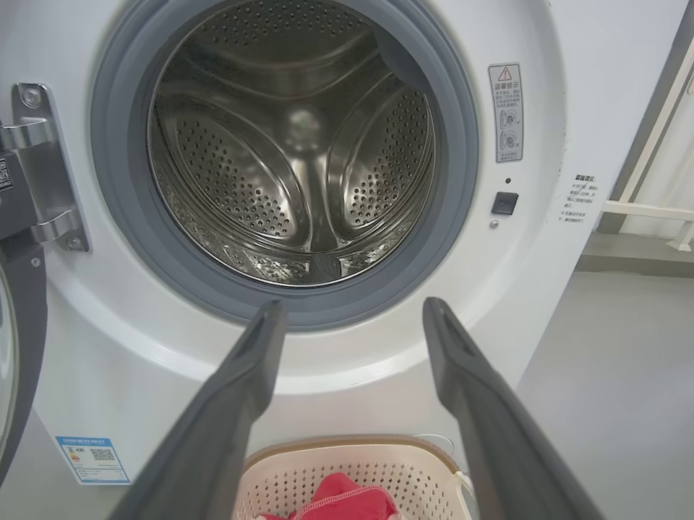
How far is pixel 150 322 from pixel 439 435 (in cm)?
37.8

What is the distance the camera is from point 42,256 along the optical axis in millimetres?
266

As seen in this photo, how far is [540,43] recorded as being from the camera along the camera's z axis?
25.1cm

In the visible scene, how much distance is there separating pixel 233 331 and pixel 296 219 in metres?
0.331

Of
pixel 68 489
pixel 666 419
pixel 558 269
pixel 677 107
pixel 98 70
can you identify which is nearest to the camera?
pixel 98 70

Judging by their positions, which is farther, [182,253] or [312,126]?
[312,126]

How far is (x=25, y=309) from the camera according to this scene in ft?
0.841

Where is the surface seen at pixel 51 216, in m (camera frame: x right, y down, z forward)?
(-0.230, -0.034, 0.272)

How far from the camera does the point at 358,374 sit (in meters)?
0.409

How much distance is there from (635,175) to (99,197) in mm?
1636

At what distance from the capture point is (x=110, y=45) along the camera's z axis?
23.4 cm

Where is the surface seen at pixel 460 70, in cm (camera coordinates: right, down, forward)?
(8.8, -14.6, 26.3)

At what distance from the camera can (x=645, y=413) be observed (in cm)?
67.9

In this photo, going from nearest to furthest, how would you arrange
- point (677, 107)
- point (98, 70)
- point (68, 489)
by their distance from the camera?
point (98, 70)
point (68, 489)
point (677, 107)

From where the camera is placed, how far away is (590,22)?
238 mm

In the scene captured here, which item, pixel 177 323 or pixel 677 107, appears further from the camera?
pixel 677 107

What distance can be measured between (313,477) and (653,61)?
550 mm

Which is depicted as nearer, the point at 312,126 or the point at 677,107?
the point at 312,126

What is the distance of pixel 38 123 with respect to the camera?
0.245 m

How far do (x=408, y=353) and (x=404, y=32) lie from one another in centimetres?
31.3

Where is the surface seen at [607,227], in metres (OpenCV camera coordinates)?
(1.097, -0.138, 1.437)

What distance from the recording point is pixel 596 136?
11.10 inches

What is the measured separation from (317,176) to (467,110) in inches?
14.82
